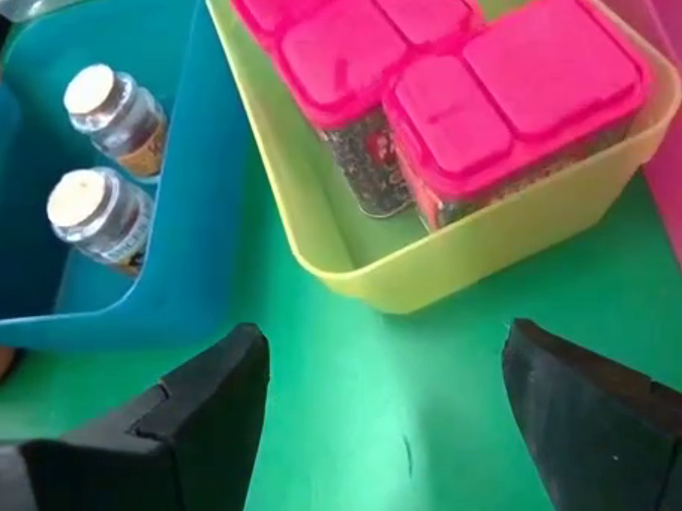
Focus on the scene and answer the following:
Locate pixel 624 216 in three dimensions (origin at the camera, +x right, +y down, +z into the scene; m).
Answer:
(0.116, -0.016, 0.199)

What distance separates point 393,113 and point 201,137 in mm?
102

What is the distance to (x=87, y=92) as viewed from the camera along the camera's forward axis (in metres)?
0.241

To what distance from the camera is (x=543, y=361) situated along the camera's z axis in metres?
0.087

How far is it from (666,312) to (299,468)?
0.154 metres

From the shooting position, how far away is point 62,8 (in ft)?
1.358

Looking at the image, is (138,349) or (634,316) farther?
(138,349)

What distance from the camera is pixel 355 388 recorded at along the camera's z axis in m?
0.204

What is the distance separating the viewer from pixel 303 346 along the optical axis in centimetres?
21.9

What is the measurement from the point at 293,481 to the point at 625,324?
0.470 feet

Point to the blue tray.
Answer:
(179, 243)

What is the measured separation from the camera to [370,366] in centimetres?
20.6

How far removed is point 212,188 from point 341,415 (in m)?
0.118

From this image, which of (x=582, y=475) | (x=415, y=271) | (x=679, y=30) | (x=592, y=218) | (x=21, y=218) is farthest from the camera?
(x=21, y=218)

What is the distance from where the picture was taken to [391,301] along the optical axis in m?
0.186

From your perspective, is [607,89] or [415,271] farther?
[415,271]

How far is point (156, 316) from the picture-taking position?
18.5 centimetres

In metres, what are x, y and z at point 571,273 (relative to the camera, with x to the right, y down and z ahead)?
(0.093, 0.007, 0.196)
